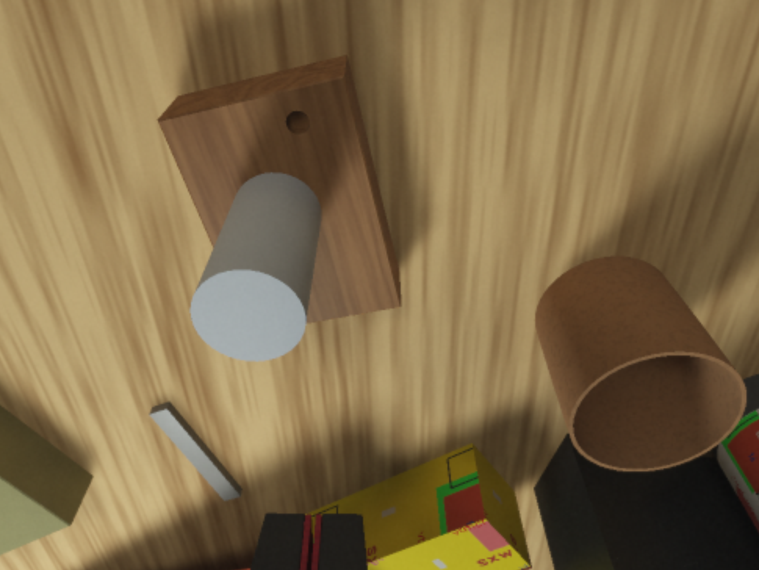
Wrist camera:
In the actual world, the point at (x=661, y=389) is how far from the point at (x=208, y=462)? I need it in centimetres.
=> 19 cm.
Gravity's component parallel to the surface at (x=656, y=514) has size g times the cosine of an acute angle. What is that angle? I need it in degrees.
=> 0°.
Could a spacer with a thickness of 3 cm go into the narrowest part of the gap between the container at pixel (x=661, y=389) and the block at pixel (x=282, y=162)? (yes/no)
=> Yes.
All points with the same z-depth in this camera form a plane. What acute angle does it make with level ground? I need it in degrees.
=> 35°.
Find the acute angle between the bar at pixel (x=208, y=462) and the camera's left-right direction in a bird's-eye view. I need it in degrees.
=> 68°.
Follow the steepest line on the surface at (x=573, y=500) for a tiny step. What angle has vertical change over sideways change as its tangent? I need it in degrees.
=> 90°.
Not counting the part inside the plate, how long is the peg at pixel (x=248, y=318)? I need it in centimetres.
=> 5 cm.
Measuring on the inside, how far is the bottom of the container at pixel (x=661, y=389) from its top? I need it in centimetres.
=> 5 cm.
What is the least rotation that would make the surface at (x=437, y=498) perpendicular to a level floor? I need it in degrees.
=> 0°.
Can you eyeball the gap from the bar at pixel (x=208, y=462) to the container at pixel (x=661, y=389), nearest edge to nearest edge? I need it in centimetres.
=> 15 cm.
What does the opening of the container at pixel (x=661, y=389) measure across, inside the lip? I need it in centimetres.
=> 5 cm.
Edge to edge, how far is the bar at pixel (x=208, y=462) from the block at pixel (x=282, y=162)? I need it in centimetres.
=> 7 cm.
